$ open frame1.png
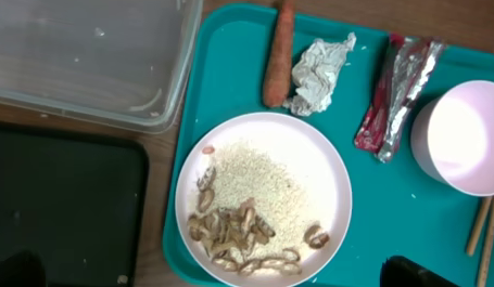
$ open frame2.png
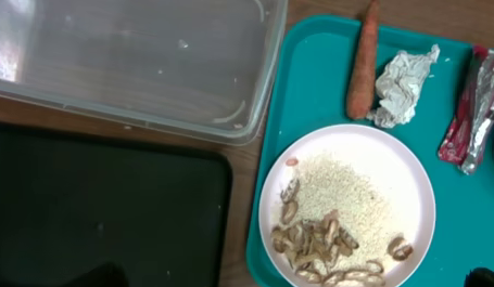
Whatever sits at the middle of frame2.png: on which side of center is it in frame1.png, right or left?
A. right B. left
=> B. left
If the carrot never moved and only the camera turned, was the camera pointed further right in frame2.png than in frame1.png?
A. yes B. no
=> B. no
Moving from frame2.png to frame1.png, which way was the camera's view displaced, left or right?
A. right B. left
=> A. right
